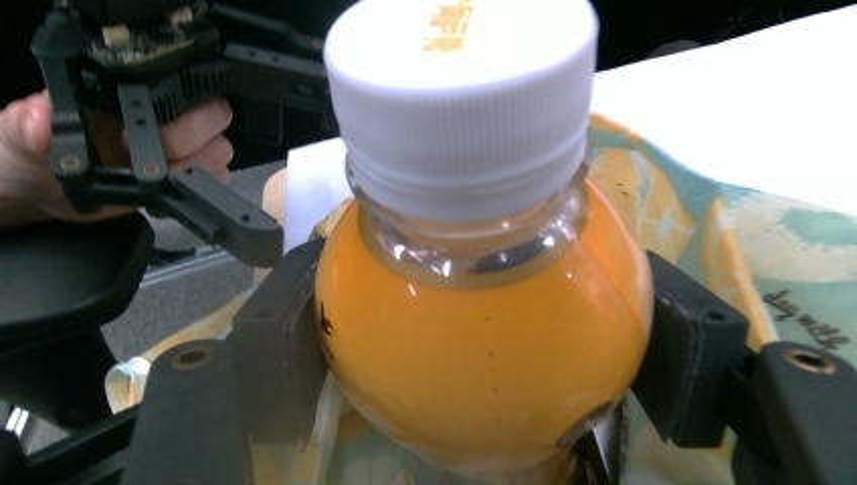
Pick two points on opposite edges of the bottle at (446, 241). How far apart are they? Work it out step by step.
Real size: about 5.4 cm
Opposite edges: (328, 241), (635, 241)
Size in the image = 635 - 328 = 307 px
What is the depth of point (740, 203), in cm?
14.2
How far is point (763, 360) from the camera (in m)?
0.067
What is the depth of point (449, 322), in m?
0.065
